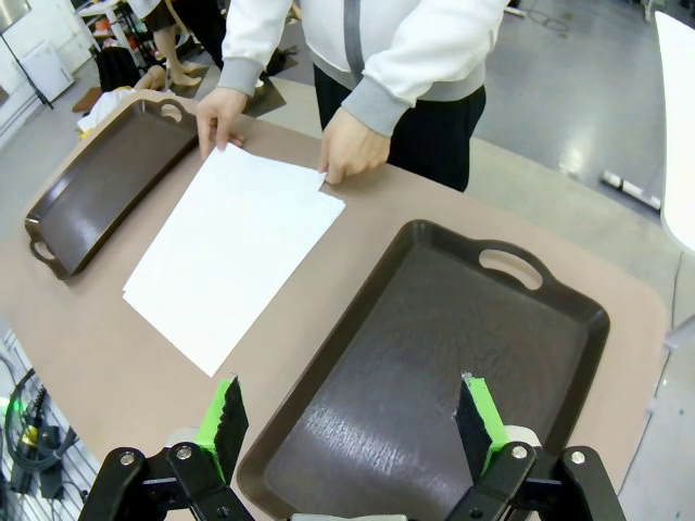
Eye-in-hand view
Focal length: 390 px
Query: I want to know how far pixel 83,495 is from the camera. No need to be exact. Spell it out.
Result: Forty-nine centimetres
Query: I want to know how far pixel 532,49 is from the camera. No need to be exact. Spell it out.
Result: Two hundred twelve centimetres
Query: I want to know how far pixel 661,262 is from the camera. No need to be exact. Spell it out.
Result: One hundred thirty-six centimetres
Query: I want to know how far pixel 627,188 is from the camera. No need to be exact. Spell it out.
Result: One hundred fifty-two centimetres
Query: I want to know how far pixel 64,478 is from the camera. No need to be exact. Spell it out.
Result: Fifty-two centimetres
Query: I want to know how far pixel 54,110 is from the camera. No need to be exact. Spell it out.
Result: Two hundred seventy-five centimetres
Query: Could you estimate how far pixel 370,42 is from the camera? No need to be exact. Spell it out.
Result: Fifty-five centimetres
